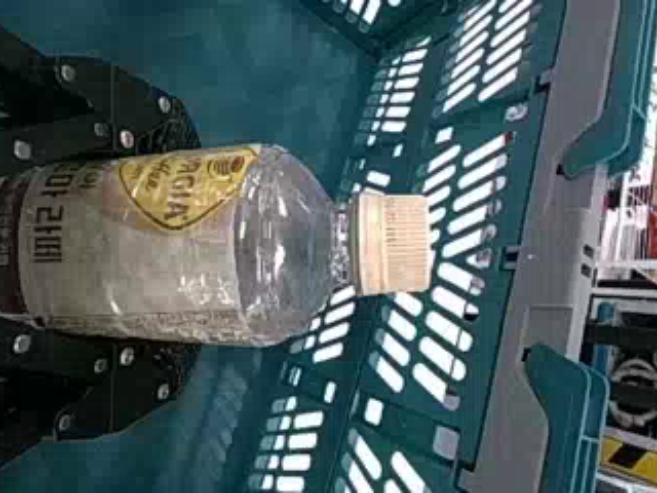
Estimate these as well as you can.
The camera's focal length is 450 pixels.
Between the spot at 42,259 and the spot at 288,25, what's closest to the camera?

The spot at 42,259

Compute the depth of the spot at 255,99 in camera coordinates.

Approximately 35.7 centimetres

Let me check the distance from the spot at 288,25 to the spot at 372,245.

Approximately 30.3 centimetres

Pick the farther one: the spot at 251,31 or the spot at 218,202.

The spot at 251,31

